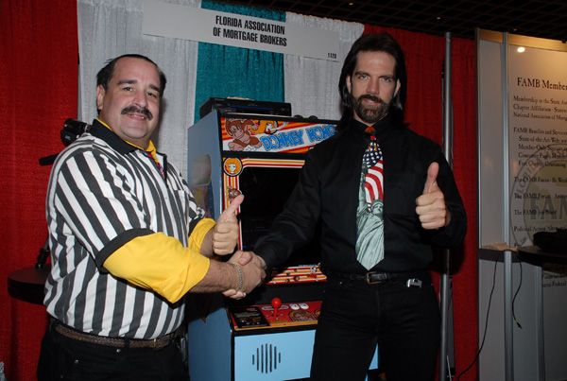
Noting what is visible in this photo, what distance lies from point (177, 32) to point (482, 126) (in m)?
2.44

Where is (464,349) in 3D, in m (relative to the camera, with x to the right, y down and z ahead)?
(1.62, 1.42, 3.80)

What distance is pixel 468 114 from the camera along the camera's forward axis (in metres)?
3.97

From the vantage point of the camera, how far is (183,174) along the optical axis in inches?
127

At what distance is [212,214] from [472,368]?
287 cm

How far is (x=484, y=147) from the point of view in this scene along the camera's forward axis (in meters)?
3.31

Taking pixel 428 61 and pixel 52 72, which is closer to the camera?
pixel 52 72

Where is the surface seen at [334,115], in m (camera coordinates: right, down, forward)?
(0.44, -0.64, 3.67)

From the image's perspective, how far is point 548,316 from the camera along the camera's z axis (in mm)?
3393

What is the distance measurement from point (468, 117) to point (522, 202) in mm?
1008

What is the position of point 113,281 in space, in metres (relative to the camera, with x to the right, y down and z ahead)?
(-0.61, 0.33, 1.54)

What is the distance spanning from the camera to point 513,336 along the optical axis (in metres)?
3.30

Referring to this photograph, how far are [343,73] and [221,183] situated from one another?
34.6 inches

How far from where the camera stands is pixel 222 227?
1826 millimetres

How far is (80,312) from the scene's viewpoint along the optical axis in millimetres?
1519

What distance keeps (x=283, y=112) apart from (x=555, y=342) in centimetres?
283

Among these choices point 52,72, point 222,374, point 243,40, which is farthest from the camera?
point 243,40

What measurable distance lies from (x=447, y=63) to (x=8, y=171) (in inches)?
124

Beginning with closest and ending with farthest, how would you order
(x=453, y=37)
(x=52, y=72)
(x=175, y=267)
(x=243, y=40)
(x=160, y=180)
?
(x=175, y=267), (x=160, y=180), (x=52, y=72), (x=243, y=40), (x=453, y=37)

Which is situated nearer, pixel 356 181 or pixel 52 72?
pixel 356 181

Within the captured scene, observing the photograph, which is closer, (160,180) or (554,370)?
(160,180)

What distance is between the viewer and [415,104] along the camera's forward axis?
3793mm

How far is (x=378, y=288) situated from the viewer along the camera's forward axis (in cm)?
185
